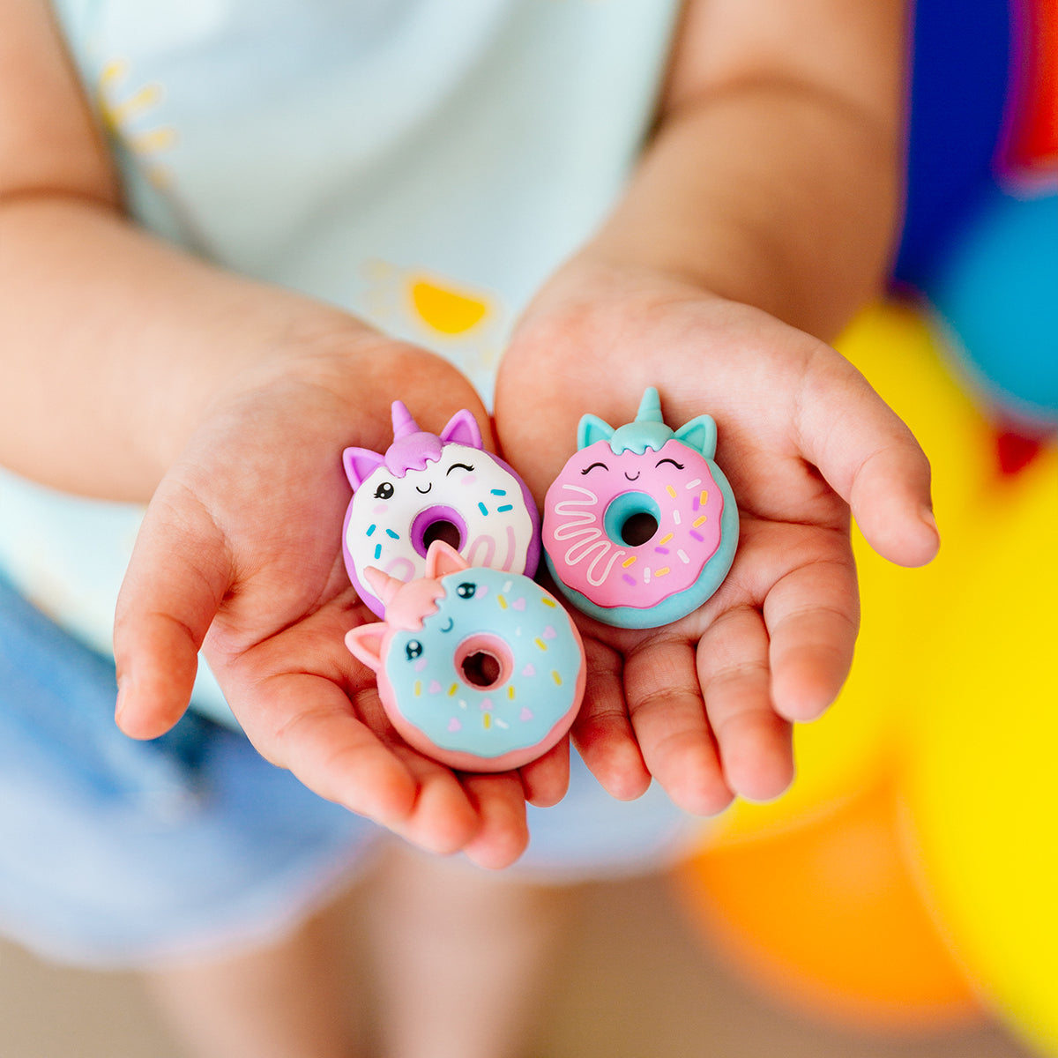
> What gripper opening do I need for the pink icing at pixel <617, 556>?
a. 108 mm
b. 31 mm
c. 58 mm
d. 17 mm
b.
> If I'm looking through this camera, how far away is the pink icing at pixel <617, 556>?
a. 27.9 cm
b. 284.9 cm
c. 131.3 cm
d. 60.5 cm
a.
